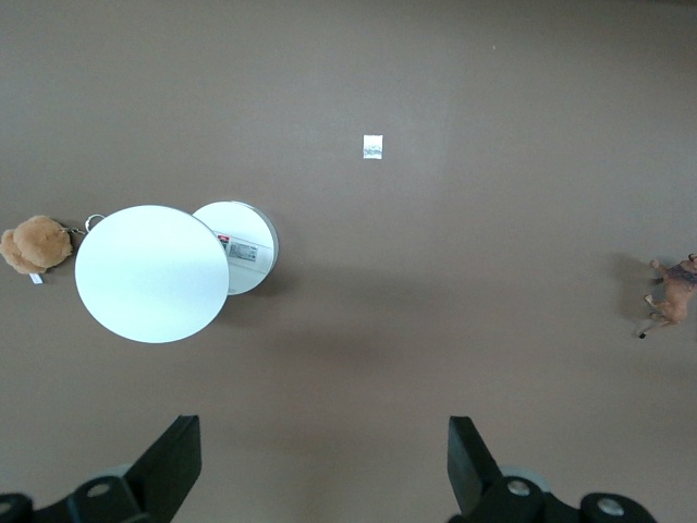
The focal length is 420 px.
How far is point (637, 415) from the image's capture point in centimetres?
61.7

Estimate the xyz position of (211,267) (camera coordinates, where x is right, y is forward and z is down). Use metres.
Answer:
(-0.117, 0.351, 0.001)

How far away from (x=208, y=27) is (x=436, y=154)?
32.0 cm

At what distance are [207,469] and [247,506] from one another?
3.27 inches

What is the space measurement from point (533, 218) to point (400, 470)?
0.406 meters

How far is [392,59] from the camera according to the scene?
522 millimetres

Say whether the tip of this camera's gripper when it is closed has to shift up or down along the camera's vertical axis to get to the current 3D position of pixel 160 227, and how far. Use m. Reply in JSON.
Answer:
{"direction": "up", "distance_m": 0.094}

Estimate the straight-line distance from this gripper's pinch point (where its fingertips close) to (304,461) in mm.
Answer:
501

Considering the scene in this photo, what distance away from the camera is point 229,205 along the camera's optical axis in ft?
1.680

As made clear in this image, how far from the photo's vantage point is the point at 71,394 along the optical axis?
582 mm

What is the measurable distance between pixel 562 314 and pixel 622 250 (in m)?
0.118

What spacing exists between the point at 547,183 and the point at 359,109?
0.265 metres

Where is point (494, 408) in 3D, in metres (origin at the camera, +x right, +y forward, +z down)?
(0.206, 0.606, 0.204)

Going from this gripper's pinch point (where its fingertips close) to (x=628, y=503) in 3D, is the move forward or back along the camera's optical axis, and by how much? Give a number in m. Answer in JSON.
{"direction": "back", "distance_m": 0.070}

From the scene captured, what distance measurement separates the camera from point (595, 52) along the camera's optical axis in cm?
52.9

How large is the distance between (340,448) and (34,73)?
62.9 centimetres

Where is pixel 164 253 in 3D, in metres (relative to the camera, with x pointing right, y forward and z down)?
(-0.152, 0.342, -0.011)

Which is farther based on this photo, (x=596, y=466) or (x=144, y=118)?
(x=596, y=466)

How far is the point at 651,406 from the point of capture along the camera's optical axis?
0.615 meters

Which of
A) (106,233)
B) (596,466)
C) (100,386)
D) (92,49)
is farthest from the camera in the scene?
(596,466)

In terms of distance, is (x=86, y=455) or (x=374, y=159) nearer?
(x=374, y=159)

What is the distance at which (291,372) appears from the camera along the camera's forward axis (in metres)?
0.587

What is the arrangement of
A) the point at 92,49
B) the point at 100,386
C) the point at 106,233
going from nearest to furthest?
the point at 106,233, the point at 92,49, the point at 100,386

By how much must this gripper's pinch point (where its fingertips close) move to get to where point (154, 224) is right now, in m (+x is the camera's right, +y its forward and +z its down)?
(-0.147, 0.171, -0.095)

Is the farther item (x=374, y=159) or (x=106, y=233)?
(x=374, y=159)

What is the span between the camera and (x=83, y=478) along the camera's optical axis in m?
0.603

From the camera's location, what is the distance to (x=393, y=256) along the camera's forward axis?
56.5 cm
